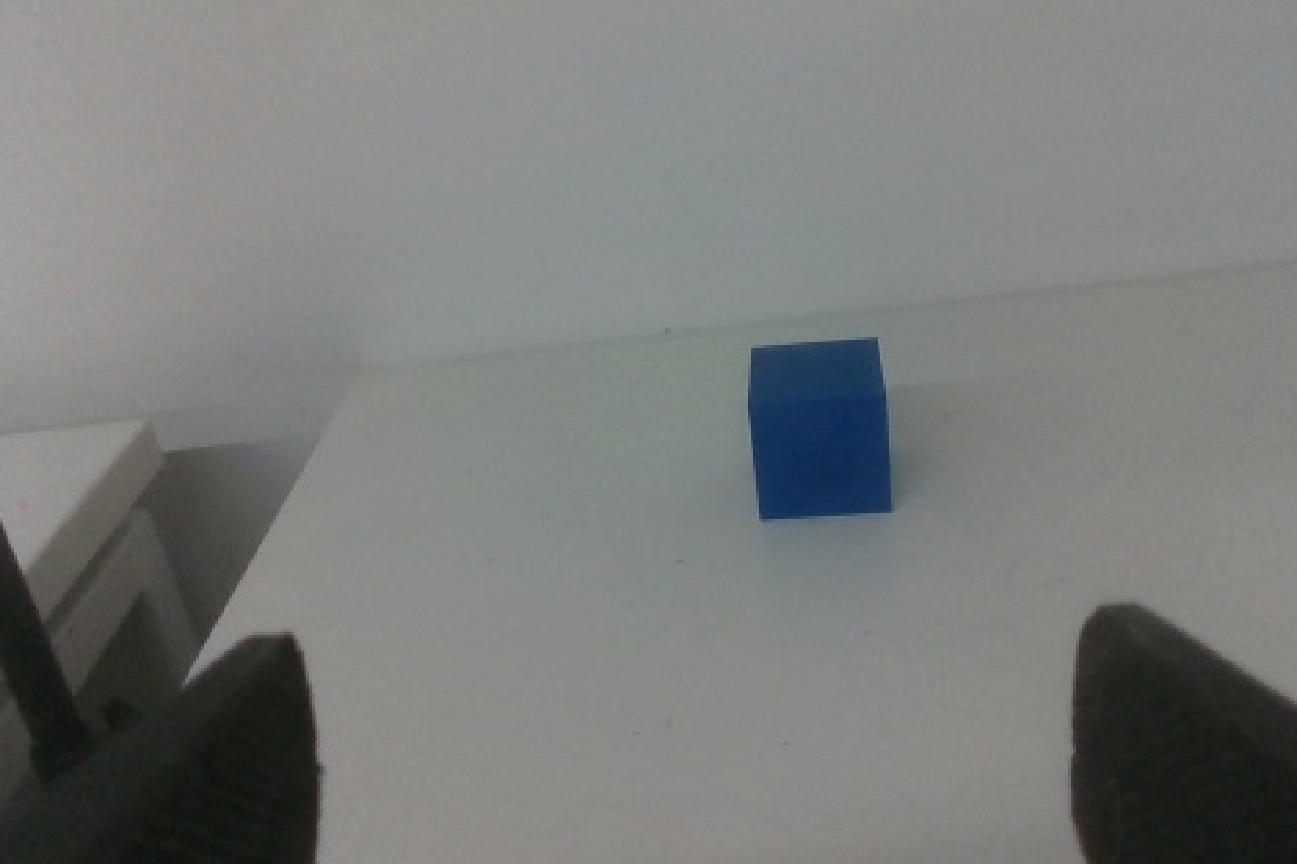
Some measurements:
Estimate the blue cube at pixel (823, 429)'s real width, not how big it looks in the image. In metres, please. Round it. It's about 0.05 m across.
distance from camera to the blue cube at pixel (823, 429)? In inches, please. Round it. It's roughly 18 in from the lens.
